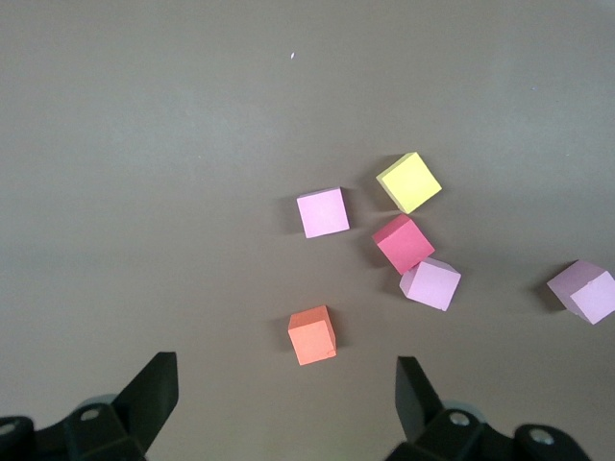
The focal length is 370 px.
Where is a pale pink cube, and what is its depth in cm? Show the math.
Pixel: (430, 283)
Edges: (405, 273), (455, 291)
Span in pixels = sqrt((455 - 405)^2 + (291 - 273)^2) = 53 px
Actual span: about 7.5 cm
Distance = focal length * actual span / span in pixels = 370 * 7.5 / 53 = 52.4 cm
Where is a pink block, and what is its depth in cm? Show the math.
Pixel: (402, 242)
Edges: (388, 224), (417, 262)
Span in pixels = sqrt((417 - 388)^2 + (262 - 224)^2) = 48 px
Actual span: about 7.2 cm
Distance = focal length * actual span / span in pixels = 370 * 7.2 / 48 = 55.5 cm
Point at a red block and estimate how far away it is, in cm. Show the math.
Pixel: (310, 330)
Edges: (304, 311), (319, 359)
Span in pixels = sqrt((319 - 304)^2 + (359 - 311)^2) = 50 px
Actual span: about 7.7 cm
Distance = focal length * actual span / span in pixels = 370 * 7.7 / 50 = 57.0 cm
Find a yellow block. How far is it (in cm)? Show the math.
Pixel: (408, 181)
Edges: (395, 163), (424, 202)
Span in pixels = sqrt((424 - 395)^2 + (202 - 163)^2) = 49 px
Actual span: about 6.8 cm
Distance = focal length * actual span / span in pixels = 370 * 6.8 / 49 = 51.3 cm
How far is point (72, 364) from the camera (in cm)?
65.8
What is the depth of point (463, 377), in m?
0.634
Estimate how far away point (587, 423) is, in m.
0.638
